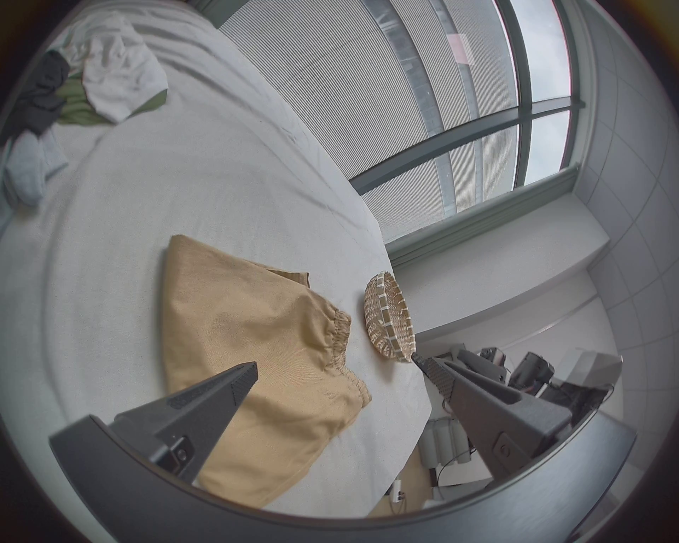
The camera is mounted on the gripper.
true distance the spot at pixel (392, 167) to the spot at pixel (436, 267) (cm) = 114.7
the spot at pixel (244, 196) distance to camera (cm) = 25.4
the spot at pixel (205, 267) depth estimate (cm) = 14.9
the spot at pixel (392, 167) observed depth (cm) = 116.1
